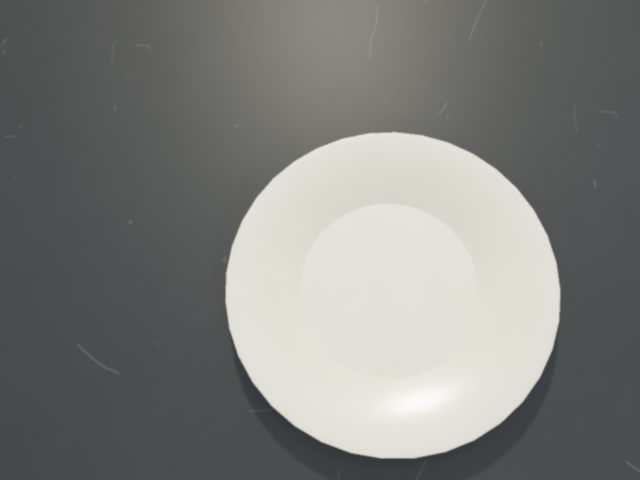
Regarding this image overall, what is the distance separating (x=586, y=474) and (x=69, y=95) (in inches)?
12.56

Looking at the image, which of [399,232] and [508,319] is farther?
[399,232]

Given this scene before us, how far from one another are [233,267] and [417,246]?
0.289ft

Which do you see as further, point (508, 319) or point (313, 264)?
point (313, 264)

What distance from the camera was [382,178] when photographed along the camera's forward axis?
0.924ft

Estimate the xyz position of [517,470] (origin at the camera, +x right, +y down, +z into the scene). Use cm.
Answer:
(8.5, 9.9, 24.8)

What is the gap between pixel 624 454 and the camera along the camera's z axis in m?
0.247

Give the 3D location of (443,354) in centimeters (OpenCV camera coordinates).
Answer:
(5.6, 5.2, 26.1)

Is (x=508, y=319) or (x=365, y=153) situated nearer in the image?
(x=508, y=319)

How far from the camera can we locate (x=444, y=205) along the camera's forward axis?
278mm

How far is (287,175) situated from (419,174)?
2.52 inches

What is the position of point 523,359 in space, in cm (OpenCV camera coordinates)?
(8.8, 5.2, 24.8)

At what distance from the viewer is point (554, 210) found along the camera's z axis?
0.923ft

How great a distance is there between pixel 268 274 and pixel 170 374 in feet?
0.216

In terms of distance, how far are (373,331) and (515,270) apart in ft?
0.231

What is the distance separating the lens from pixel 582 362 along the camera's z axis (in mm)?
260

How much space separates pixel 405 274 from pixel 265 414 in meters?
0.091

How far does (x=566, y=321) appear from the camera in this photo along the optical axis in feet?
0.871

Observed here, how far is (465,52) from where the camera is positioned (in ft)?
1.019

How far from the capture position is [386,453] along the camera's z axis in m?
0.239

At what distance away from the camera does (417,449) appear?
0.784 ft
